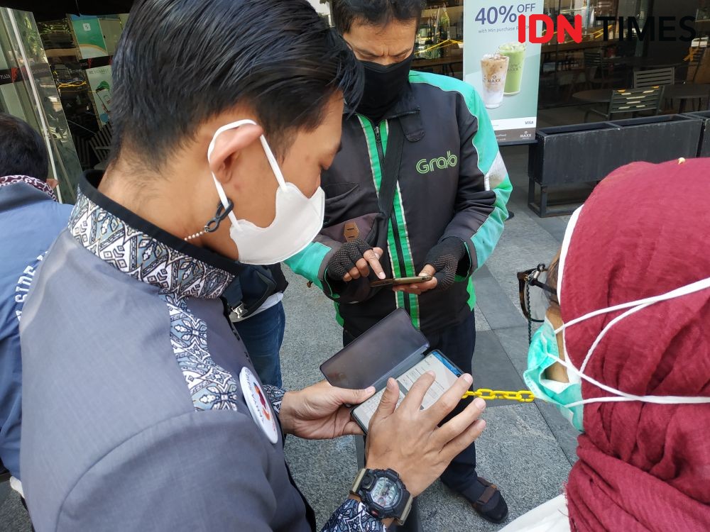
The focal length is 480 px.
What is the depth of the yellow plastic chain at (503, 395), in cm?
130.8
